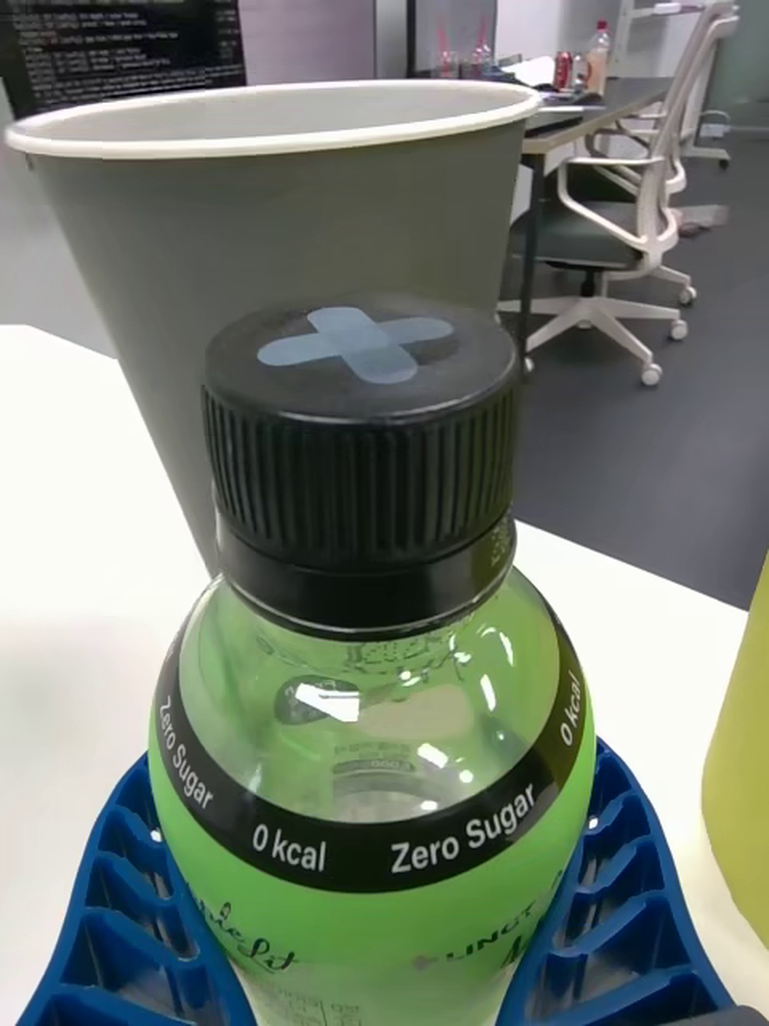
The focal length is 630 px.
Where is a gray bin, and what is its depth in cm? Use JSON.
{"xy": [191, 241], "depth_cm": 20.2}
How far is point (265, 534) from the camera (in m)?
0.072
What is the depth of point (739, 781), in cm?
21.0
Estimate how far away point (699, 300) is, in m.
2.615
